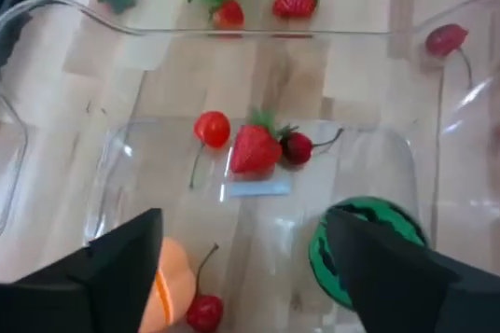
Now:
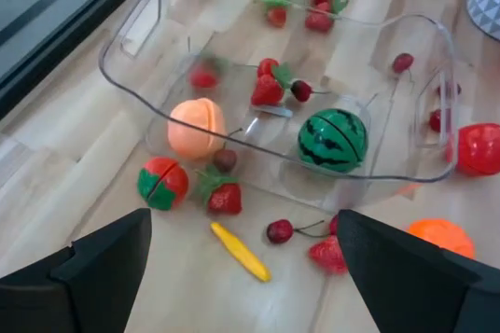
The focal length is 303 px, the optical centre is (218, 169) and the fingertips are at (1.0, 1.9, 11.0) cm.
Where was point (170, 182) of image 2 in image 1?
out of view
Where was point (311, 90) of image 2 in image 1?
[311, 145]
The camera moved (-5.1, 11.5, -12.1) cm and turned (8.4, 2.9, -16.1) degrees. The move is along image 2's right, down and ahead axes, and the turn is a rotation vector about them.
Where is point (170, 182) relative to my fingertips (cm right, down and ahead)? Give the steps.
In image 1: out of view, so can't triangulate
Depth ≈ 25.2 cm
Right of the camera = (x − centre x) × depth ÷ focal length = (170 − 218) × 25.2 ÷ 303 = -4.0 cm
Down from the camera = (y − centre y) × depth ÷ focal length = (182 − 169) × 25.2 ÷ 303 = 1.1 cm
From the fingertips = (right, down, depth) − fingertips = (-4.0, 1.1, 25.2) − (1.0, 1.9, 11.0) = (-5.0, -0.8, 14.2) cm
Between the fingers? no
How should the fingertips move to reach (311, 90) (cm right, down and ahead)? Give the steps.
In image 1: (311, 145)
Lens distortion: small
Without the rotation = (311, 145) rotated by (-8.4, -2.9, 16.1) degrees = (292, 213)
Parallax in y = 213 − 90 = 123 px
Pixels from centre = 213 − 169 = 44 px
Depth = (focal length × move down − pixels from centre × move ahead) ÷ parallax = (303 × 11.5 − 44 × (-12.1)) ÷ 123 = (3484.5 − (-532.4)) ÷ 123 = 4016.9 ÷ 123 = 32.7 cm
Right of the camera = (x − centre x) × depth ÷ focal length = (311 − 218) × 32.7 ÷ 303 = 10.0 cm
Down from the camera = (y − centre y) × depth ÷ focal length = (90 − 169) × 32.7 ÷ 303 = -8.5 cm
From the fingertips = (right, down, depth) − fingertips = (10.0, -8.5, 32.7) − (1.0, 1.9, 11.0) = (9.0, -10.4, 21.7) cm
Between the fingers? no
